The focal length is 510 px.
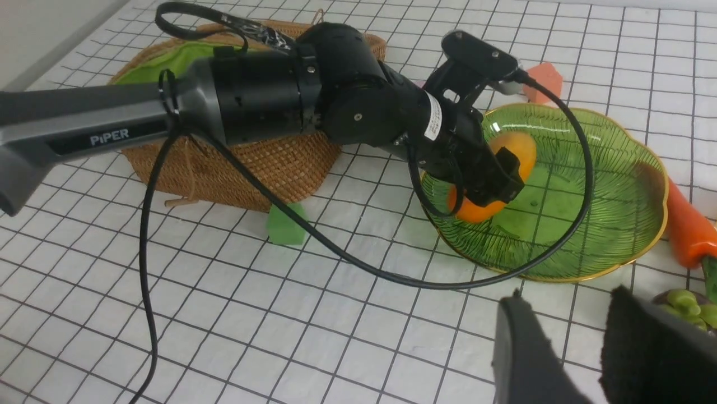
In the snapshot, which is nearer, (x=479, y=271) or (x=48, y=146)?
(x=48, y=146)

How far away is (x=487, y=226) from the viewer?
0.568 m

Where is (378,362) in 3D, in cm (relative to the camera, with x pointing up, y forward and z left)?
(-14.6, 48.9, -0.9)

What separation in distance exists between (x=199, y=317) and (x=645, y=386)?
51.7 cm

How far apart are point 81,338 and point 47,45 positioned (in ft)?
2.372

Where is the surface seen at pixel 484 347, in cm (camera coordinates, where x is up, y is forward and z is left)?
(-12.9, 48.2, -10.9)

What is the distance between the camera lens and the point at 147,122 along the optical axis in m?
0.308

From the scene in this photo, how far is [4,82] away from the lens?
96.6 cm

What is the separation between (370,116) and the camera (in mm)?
341

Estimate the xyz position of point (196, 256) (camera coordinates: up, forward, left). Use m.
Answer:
(-0.054, 0.607, 0.206)

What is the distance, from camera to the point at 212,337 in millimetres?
536

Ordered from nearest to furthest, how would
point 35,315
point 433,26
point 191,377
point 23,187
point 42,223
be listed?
point 23,187 → point 191,377 → point 35,315 → point 42,223 → point 433,26

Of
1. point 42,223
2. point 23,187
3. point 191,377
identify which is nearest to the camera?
point 23,187

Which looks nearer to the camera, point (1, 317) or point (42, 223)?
point (1, 317)

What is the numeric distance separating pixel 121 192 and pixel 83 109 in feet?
1.462

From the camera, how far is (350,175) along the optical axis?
65.5 cm

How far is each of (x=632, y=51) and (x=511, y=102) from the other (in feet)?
0.641

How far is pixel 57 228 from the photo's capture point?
0.675 m

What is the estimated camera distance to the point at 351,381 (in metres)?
0.483

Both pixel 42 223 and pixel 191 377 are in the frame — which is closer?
pixel 191 377

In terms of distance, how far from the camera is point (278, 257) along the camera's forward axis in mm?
588

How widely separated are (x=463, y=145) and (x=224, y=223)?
345mm

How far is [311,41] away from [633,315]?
10.98 inches
